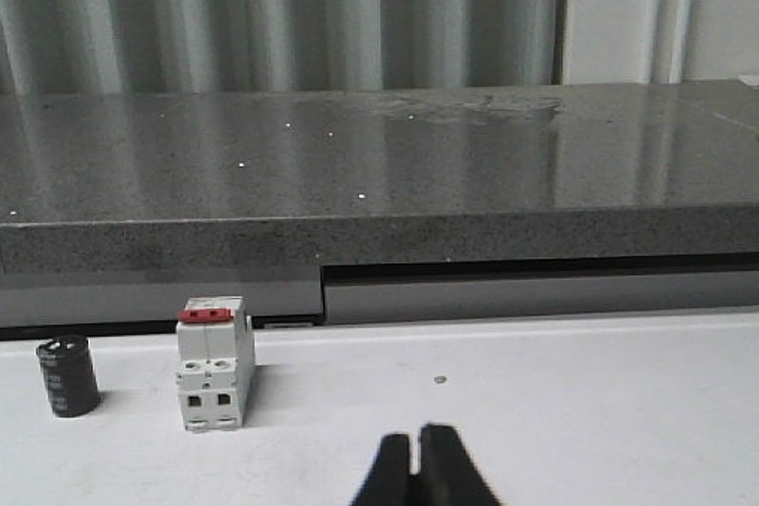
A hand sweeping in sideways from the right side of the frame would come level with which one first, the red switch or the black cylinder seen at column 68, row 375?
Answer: The red switch
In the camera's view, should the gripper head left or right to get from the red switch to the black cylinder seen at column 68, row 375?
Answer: Left
